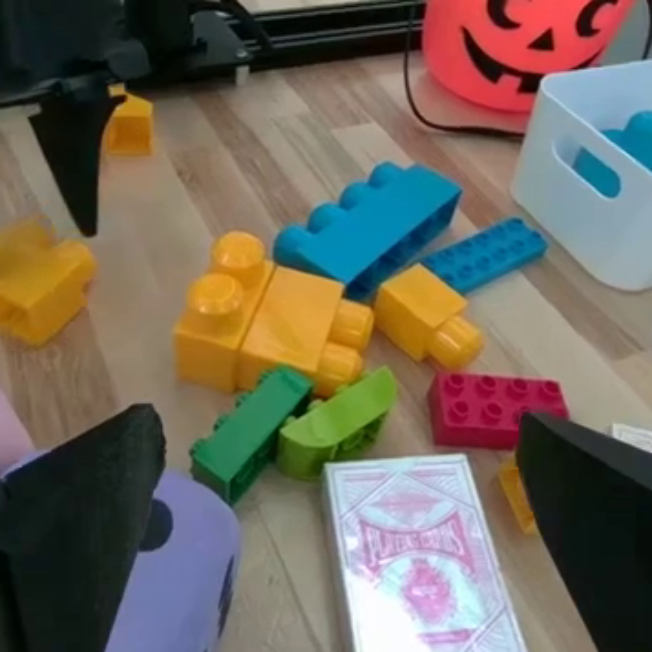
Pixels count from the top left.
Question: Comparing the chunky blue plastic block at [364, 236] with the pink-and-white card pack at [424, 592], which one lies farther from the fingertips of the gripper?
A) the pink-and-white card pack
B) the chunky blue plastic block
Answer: B

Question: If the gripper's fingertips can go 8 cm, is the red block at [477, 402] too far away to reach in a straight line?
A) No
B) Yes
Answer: B

